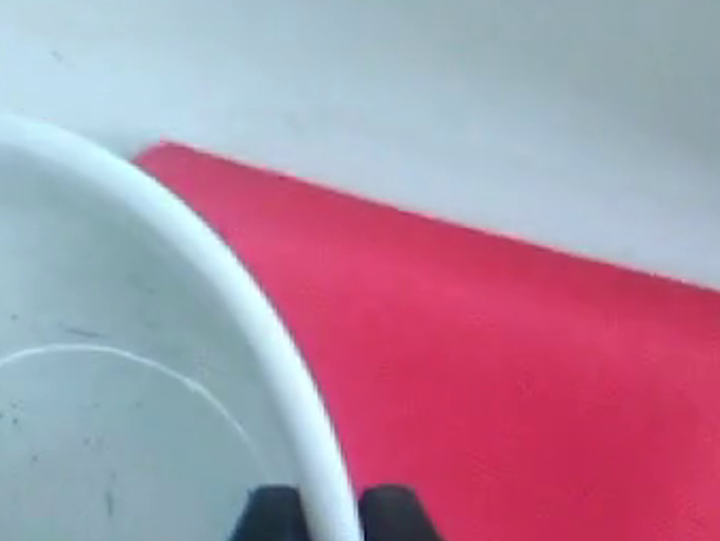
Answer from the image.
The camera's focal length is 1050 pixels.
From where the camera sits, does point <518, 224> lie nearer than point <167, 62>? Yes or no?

yes

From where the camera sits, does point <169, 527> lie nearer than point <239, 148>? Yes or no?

yes

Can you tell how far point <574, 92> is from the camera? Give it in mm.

roughly 276 millimeters

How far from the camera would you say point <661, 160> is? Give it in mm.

roughly 261 millimeters

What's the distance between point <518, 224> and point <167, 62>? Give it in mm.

roughly 135 millimeters

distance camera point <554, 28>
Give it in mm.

roughly 283 millimeters

